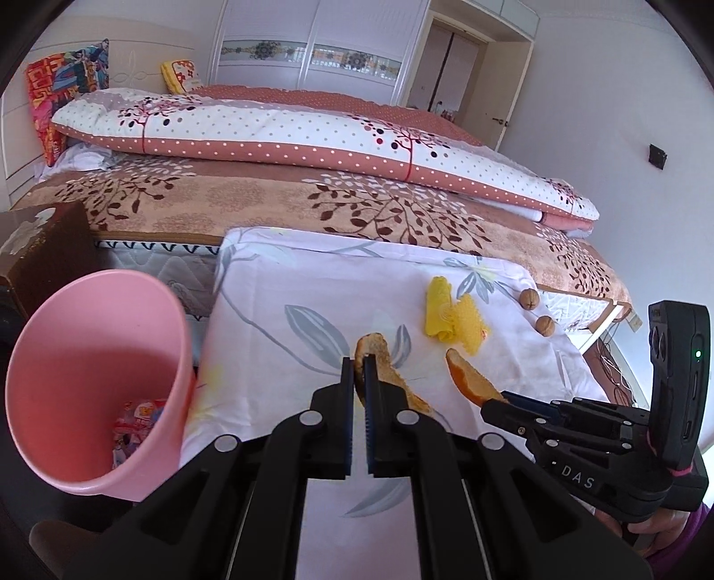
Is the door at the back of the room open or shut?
The door is open.
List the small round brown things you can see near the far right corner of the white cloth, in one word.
Walnuts
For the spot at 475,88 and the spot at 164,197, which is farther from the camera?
the spot at 475,88
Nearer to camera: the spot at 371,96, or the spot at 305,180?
the spot at 305,180
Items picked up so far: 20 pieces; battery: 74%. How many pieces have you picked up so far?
I have picked up 20 pieces so far.
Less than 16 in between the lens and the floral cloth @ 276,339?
yes
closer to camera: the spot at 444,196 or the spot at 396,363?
the spot at 396,363
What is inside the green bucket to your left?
The bucket is pink, not green, and it has some small red packets in it.
